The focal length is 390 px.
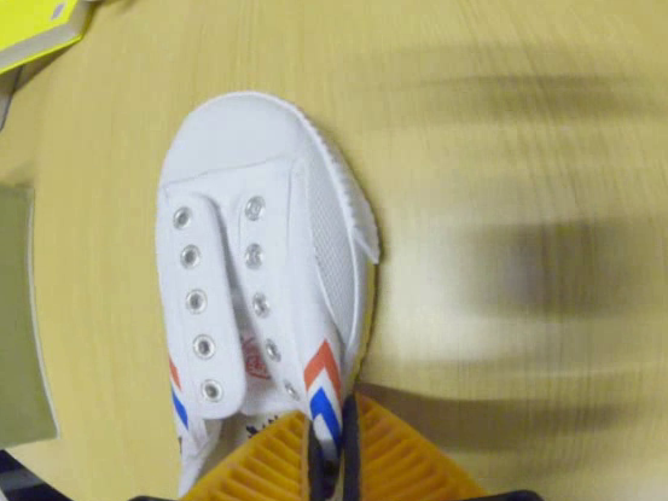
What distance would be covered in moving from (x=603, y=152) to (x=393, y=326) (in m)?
0.12

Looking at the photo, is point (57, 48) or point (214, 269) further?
point (57, 48)

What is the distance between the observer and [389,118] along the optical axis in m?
0.16

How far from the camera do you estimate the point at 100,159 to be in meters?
0.24

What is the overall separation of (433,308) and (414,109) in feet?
0.32

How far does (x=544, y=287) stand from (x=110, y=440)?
291 mm

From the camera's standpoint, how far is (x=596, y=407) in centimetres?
11.7

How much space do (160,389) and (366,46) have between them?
244 millimetres

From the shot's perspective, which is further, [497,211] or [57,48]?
[57,48]

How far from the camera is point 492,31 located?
0.15m

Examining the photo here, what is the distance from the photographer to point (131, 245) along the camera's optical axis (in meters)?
0.21

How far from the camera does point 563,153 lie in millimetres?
135

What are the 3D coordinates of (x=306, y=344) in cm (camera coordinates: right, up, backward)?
(-0.9, -3.6, -12.6)

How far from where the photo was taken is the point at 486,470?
0.13 metres

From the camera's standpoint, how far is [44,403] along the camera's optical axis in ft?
0.79

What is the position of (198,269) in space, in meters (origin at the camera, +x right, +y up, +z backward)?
(-0.051, -0.008, -0.140)

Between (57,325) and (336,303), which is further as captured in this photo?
(57,325)
